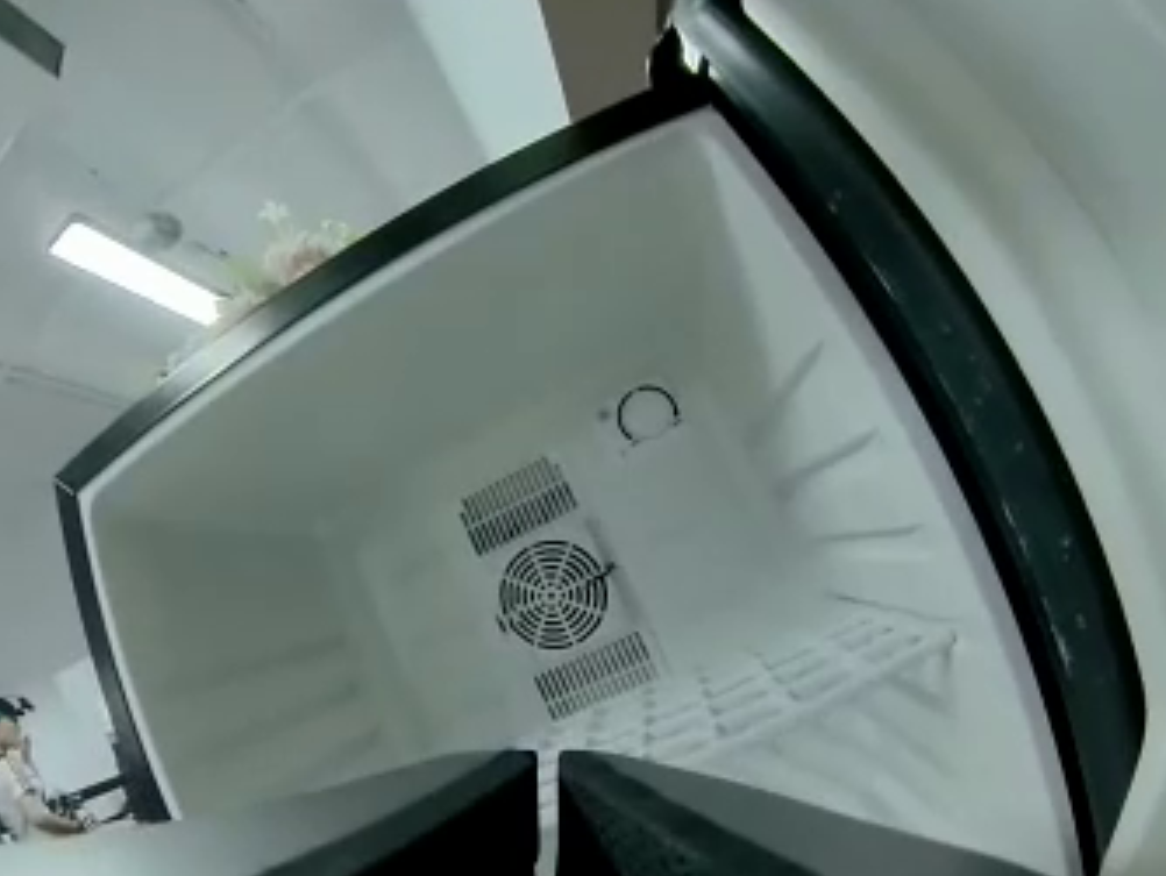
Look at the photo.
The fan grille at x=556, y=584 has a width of 7.8 cm.
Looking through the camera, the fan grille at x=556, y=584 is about 38.6 cm away.
